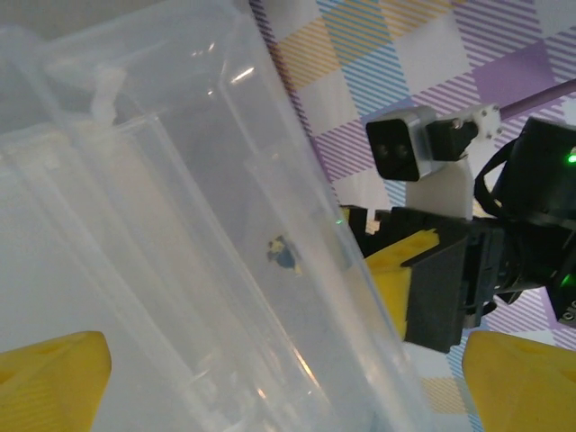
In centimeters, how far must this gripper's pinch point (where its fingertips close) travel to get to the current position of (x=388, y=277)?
7.7

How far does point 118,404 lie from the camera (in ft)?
0.746

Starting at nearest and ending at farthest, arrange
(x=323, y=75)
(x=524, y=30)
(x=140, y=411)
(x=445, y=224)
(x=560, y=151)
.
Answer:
(x=445, y=224) < (x=560, y=151) < (x=140, y=411) < (x=524, y=30) < (x=323, y=75)

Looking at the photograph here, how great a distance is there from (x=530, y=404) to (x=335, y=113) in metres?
0.585

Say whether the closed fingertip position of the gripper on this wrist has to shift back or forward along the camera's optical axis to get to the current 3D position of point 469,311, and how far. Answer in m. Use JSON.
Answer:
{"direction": "forward", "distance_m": 0.095}

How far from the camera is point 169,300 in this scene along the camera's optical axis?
0.919 ft

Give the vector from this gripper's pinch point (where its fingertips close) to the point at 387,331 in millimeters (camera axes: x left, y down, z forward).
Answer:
(-45, 15, 61)

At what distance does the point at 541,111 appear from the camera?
0.488 m

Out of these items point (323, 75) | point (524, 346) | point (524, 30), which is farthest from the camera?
point (323, 75)

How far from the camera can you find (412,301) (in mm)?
157

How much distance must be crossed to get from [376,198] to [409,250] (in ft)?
1.553

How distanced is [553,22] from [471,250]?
45.9 centimetres

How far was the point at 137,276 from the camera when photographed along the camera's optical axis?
0.861 ft

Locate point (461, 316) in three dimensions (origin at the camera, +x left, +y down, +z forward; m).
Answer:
(-0.089, 0.050, 0.176)

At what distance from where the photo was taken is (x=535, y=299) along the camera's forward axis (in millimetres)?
568

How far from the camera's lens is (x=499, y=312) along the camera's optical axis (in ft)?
1.977

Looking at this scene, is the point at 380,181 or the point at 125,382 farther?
the point at 380,181

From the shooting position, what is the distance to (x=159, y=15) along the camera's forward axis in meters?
0.357

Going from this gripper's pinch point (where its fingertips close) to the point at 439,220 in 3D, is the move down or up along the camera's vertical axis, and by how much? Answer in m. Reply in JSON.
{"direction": "up", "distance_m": 0.034}

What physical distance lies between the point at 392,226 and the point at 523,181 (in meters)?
0.089

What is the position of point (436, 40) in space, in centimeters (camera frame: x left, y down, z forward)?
(-22.5, -25.9, 51.3)

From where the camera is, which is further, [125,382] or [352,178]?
[352,178]

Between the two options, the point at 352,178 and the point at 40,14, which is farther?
the point at 352,178

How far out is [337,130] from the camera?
24.38 inches

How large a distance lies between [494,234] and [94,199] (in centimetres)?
25.4

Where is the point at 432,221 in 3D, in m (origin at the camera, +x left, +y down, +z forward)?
(-0.087, 0.003, 0.206)

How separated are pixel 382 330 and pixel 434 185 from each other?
0.114m
